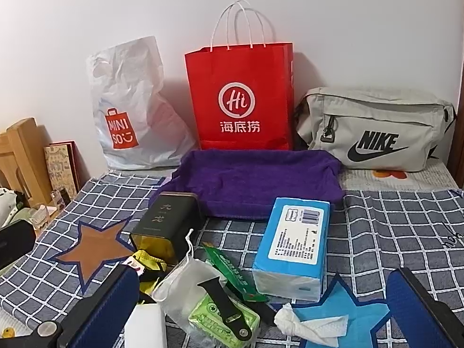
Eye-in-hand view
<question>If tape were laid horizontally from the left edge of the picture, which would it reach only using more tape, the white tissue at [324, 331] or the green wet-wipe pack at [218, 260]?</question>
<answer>The white tissue</answer>
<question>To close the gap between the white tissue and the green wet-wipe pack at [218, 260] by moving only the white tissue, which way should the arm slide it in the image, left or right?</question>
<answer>Left</answer>
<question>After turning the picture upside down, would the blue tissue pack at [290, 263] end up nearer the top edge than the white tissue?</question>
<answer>No</answer>
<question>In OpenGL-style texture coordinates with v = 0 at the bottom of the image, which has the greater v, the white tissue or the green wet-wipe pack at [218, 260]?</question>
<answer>The green wet-wipe pack</answer>
